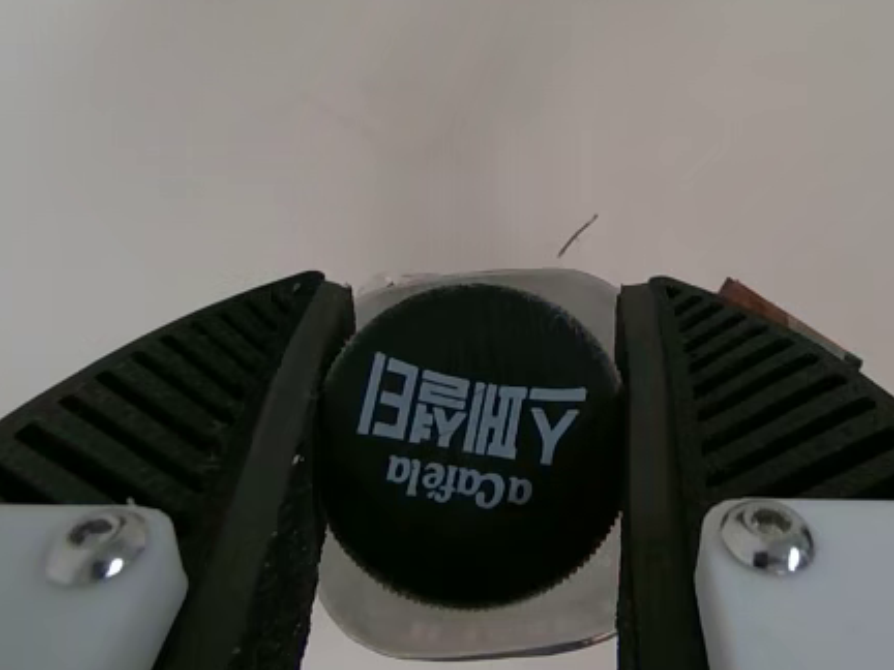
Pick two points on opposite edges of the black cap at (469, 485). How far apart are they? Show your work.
Actual size ≈ 3.9 cm
Opposite edges: (469, 284), (469, 604)
Size in pixels = 604 − 284 = 320 px
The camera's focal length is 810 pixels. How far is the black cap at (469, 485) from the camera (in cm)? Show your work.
Depth = focal length × actual size ÷ size in pixels = 810 × 3.9 ÷ 320 = 9.9 cm
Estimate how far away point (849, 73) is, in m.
0.342
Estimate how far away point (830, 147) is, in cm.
33.0
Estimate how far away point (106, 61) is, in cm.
31.2
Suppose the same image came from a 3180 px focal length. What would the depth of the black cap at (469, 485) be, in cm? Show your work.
Depth = focal length × actual size ÷ size in pixels = 3180 × 3.9 ÷ 320 = 38.8 cm
